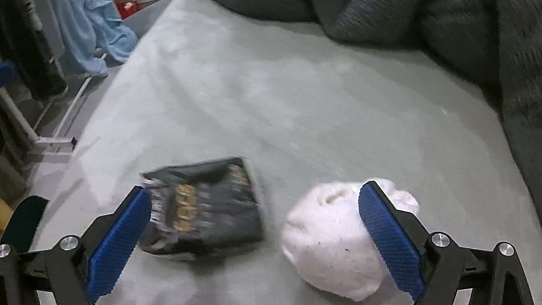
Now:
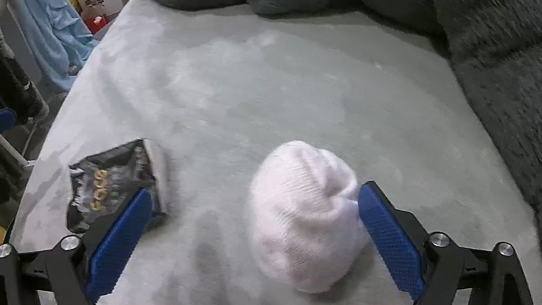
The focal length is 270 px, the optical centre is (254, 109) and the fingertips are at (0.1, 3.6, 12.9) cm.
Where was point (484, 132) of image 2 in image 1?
[523, 182]
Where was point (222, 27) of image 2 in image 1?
[295, 44]
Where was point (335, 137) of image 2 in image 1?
[415, 175]
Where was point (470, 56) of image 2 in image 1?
[521, 114]
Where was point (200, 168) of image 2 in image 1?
[294, 192]
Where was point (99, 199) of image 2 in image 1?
[186, 218]
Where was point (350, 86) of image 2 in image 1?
[423, 127]
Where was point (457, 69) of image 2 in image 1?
[507, 123]
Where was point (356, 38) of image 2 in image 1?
[422, 79]
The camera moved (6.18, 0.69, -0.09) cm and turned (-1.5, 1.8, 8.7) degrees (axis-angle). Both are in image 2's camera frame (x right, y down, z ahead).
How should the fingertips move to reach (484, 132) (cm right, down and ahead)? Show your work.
Match in image 1: (523, 182)
Lens distortion: too large to triangulate
Depth by eye ≈ 14.3 cm
Right of the camera ≈ 16.9 cm
Down from the camera ≈ 1.7 cm
From the fingertips = (right, down, depth) − fingertips = (16.9, 1.7, 14.3) − (0.1, 3.6, 12.9) = (16.8, -1.9, 1.4) cm
If I closed now, would that point be between the fingertips? no
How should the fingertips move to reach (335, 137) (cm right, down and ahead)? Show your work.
Match in image 1: (415, 175)
Lens distortion: too large to triangulate
Depth by eye ≈ 16.7 cm
Right of the camera ≈ 5.2 cm
Down from the camera ≈ 1.8 cm
From the fingertips = (right, down, depth) − fingertips = (5.2, 1.8, 16.7) − (0.1, 3.6, 12.9) = (5.1, -1.8, 3.8) cm
If I closed now, would that point be between the fingertips? no
